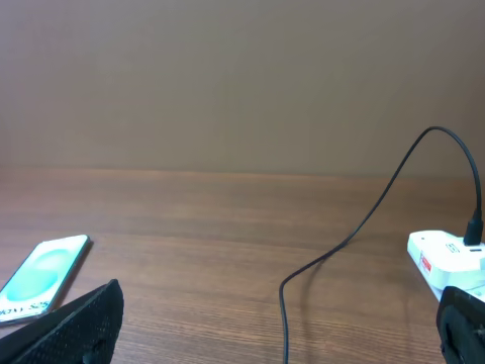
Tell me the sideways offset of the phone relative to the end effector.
Left 277 mm.

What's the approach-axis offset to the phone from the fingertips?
~191 mm.

